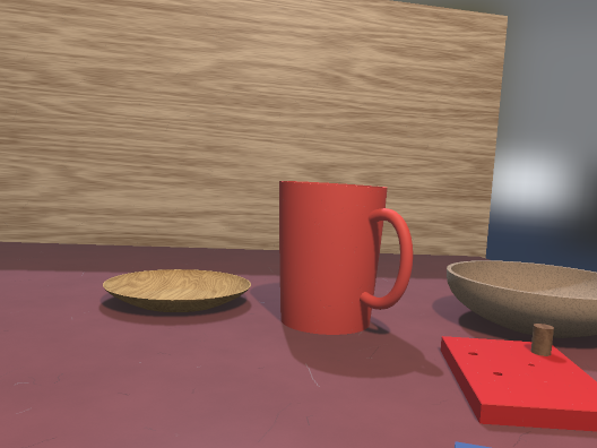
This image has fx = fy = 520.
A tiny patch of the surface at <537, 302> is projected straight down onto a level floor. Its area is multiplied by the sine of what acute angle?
roughly 7 degrees
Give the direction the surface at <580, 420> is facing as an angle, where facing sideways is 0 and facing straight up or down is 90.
roughly 0 degrees
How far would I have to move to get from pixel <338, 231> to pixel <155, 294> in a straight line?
roughly 0.22 m
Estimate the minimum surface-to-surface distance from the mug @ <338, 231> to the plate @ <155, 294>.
roughly 0.04 m
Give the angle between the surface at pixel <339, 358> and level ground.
roughly 0 degrees
